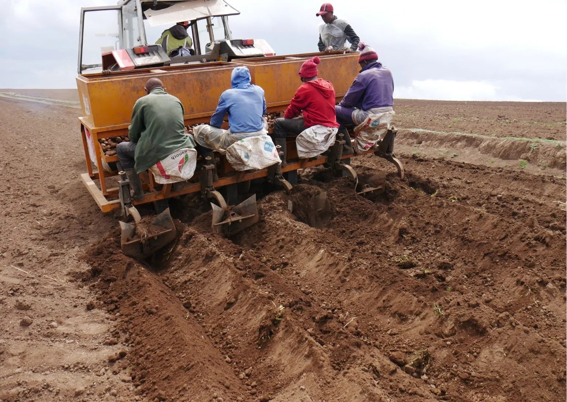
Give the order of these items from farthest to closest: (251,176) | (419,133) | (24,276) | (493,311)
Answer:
(419,133)
(251,176)
(24,276)
(493,311)

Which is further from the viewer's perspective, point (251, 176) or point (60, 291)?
point (251, 176)

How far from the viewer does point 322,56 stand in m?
7.30

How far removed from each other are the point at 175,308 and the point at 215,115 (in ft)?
7.75

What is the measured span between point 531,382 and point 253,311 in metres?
2.01

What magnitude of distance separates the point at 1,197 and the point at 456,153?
7572 millimetres

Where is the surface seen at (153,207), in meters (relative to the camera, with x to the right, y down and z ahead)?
(-1.60, 0.08, 6.27)

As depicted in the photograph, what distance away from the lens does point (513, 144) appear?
29.0 ft

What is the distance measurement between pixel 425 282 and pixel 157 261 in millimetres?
2697

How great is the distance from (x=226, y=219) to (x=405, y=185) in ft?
8.63

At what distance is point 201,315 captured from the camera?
4258 millimetres

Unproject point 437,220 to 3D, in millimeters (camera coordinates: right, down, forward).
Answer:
(1749, 221, 5797)

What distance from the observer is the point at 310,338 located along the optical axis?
3.62 meters

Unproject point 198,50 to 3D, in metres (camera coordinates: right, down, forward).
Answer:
(-1.41, -2.50, 8.43)

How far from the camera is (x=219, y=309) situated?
4246 mm

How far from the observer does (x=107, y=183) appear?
7941mm

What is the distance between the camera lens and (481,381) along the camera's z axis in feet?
11.1

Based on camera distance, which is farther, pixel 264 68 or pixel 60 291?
pixel 264 68

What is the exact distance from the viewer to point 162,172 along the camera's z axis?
529 cm

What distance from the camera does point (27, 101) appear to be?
2120cm

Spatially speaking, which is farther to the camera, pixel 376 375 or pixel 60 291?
pixel 60 291

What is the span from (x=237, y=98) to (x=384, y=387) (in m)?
3.46

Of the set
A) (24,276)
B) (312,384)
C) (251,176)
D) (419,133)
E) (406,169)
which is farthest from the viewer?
(419,133)
